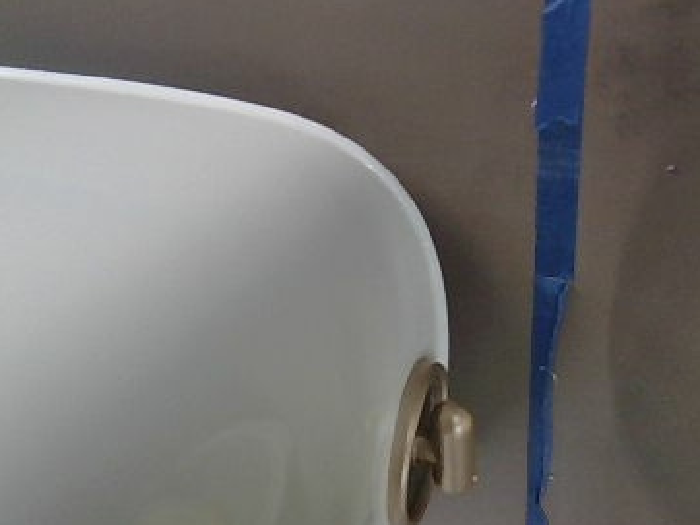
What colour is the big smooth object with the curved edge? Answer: It is white, with soft grey shading.
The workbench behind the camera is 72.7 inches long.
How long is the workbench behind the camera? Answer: 72.7 inches
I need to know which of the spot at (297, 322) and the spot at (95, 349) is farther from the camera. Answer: The spot at (297, 322).
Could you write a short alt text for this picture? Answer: A glossy white curved object with a tan metal fitting on its edge, beside a strip of blue tape on a brownish surface.
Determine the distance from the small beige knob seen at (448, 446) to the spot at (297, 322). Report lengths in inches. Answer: 2.3 inches.
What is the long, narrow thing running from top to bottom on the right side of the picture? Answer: It looks like a strip of tape stuck to the surface.
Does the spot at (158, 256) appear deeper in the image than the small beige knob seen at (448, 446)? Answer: Nope.
